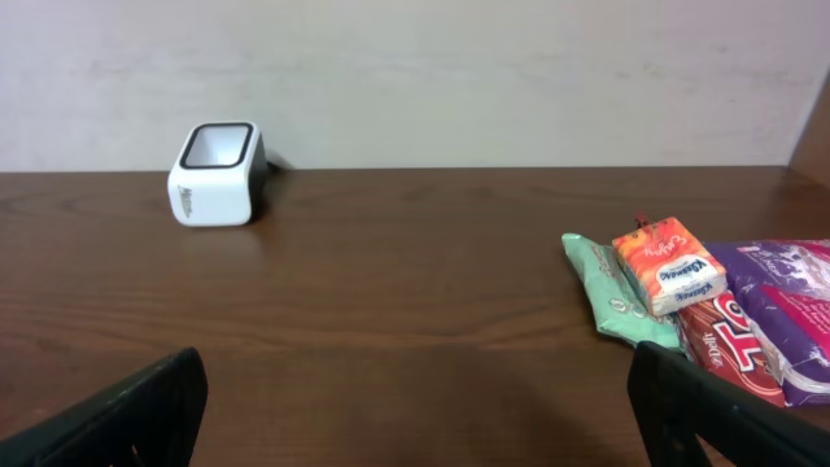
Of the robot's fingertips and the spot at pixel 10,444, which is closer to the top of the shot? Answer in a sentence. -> The robot's fingertips are nearer the top of the shot than the spot at pixel 10,444.
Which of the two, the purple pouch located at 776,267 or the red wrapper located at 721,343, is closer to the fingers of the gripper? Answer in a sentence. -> The red wrapper is closer.
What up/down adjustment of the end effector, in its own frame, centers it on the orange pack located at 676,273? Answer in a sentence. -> The up/down move of the end effector in its own frame that lines it up with the orange pack located at 676,273 is 8.4 centimetres down.
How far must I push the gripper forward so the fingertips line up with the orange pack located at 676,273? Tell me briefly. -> About 19.6 centimetres.
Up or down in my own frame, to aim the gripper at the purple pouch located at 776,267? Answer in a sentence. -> For pointing at the purple pouch located at 776,267, the required vertical shift in gripper coordinates is down.
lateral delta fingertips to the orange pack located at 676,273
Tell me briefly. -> Roughly 19.3 centimetres right.
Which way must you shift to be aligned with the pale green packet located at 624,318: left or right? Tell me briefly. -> Should be right.
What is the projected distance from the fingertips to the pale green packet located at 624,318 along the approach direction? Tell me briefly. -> Approx. 18.6 centimetres.
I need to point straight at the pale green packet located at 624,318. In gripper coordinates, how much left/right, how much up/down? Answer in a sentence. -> Move the gripper 15.7 centimetres right and 11.7 centimetres down.
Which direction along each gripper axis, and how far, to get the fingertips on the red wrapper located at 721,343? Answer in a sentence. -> In the gripper's own frame, the offset from the fingertips to the red wrapper located at 721,343 is 20.8 centimetres right, 11.4 centimetres down and 15.4 centimetres forward.
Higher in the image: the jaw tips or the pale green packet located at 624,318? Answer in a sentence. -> The pale green packet located at 624,318 is higher in the image.
